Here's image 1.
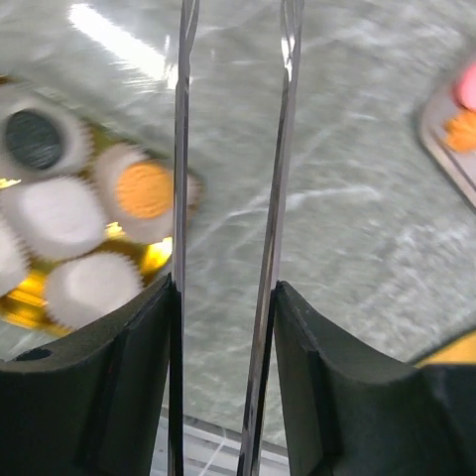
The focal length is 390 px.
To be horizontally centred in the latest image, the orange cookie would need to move right.
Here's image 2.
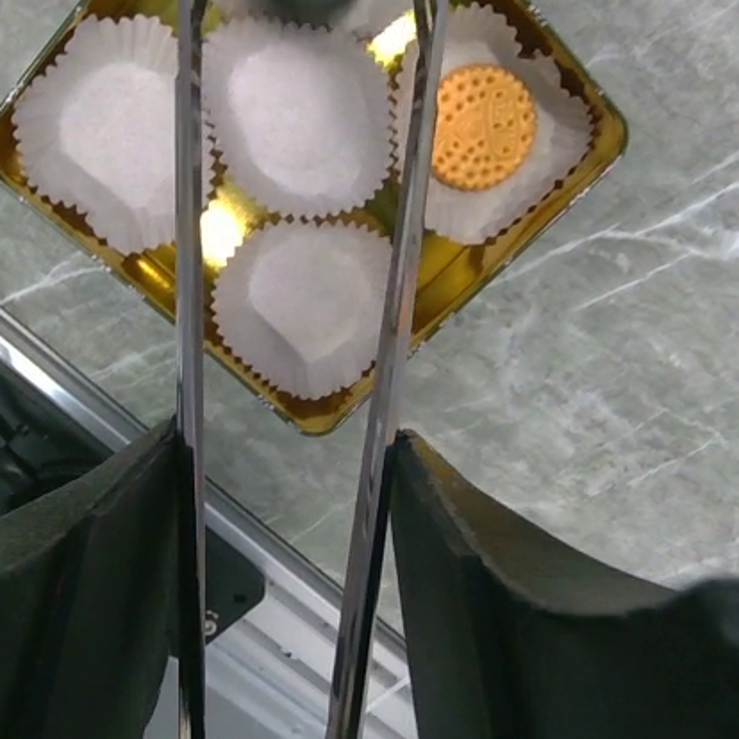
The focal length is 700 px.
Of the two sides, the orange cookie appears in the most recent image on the right.
